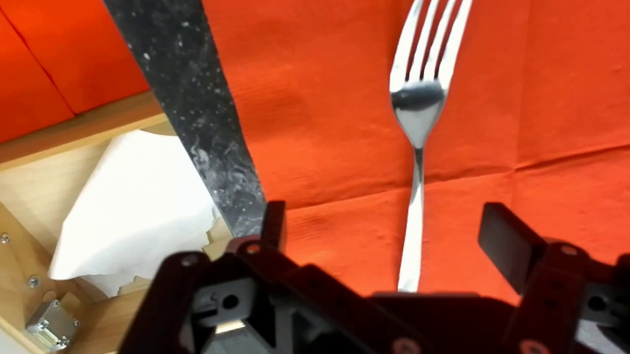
> So is the point at (578, 100) further from the camera than 300 millimeters, would you say?
a: No b: Yes
a
> Work out how far the point at (50, 281) is from the camera's viewpoint.
a: 172 millimeters b: 257 millimeters c: 115 millimeters d: 384 millimeters
d
> how far away is the point at (472, 159) from the camera in this shot
a: 181 millimeters b: 377 millimeters
a
> How long would a straight line from the point at (383, 70) to the point at (503, 50) be?
a: 52 millimeters b: 113 millimeters
a
> Order the point at (2, 182) and the fork seen at (417, 117) by distance to the camera: which is closest?
a: the point at (2, 182) b: the fork seen at (417, 117)
b
> How far is the point at (472, 159) from the fork seen at (417, 117)?
a: 69 millimeters b: 39 millimeters
b
> How far would I have to move to get from the point at (50, 281) to the point at (417, 24) in a straight line?
a: 437 millimeters b: 229 millimeters
a
> Any idea how far the point at (578, 100) is from the point at (2, 182)?
a: 1005 millimeters b: 460 millimeters
b
